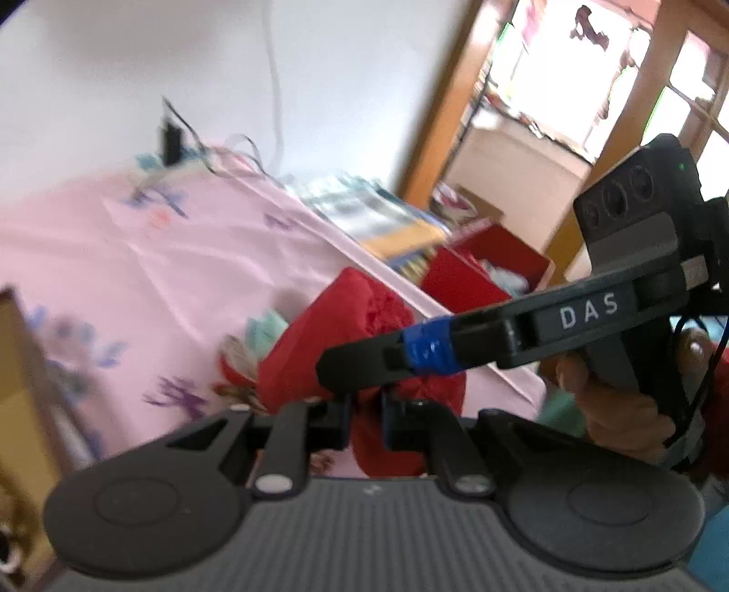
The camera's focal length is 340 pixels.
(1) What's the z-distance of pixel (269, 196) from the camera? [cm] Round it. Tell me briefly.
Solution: Measured from the camera, pixel (269, 196) is 54 centimeters away.
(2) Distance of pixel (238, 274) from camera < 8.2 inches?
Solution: no
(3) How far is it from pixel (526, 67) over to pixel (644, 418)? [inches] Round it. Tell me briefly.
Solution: Pixel (526, 67) and pixel (644, 418) are 93 inches apart.
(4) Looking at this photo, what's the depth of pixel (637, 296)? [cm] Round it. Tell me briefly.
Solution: Along the camera's viewing axis, pixel (637, 296) is 9 centimeters out.
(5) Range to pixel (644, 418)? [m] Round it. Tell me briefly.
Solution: Looking through the camera, pixel (644, 418) is about 0.13 meters away.
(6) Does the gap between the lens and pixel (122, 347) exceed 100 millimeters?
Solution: yes
